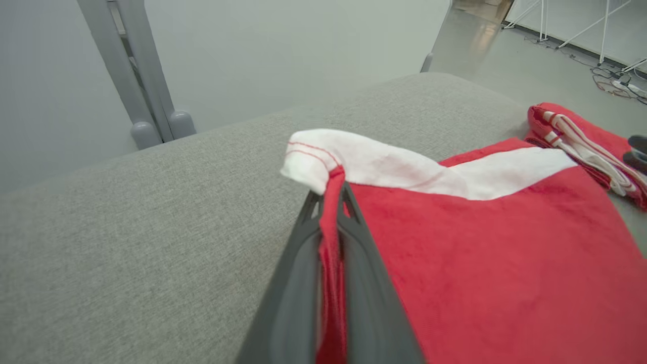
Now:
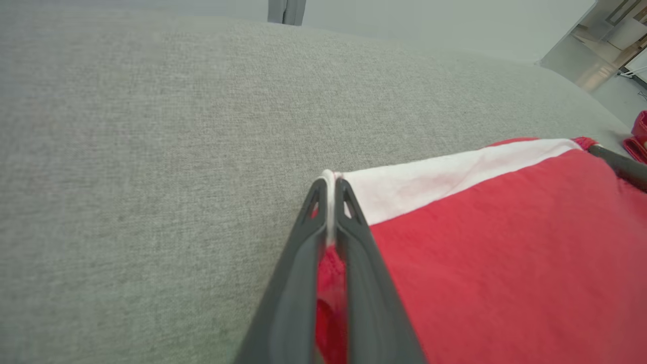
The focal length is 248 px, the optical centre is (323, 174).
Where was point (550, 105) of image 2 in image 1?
[440, 135]
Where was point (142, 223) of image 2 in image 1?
out of view
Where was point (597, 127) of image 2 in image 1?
[495, 135]
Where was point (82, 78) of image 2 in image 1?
out of view
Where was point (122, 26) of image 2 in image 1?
out of view
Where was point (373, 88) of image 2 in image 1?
[212, 247]
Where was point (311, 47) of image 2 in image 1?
[127, 210]
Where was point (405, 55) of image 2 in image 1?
[264, 153]
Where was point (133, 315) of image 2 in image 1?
out of view
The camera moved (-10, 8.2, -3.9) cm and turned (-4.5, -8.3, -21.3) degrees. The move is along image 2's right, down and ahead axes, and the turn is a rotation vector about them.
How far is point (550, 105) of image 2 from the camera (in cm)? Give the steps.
Same point in image 1: (440, 135)
Lens distortion: too large to triangulate
Depth by eye ≈ 30.7 cm
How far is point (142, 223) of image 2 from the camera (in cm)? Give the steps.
Same point in image 1: out of view, so can't triangulate
Depth by eye ≈ 10.2 cm
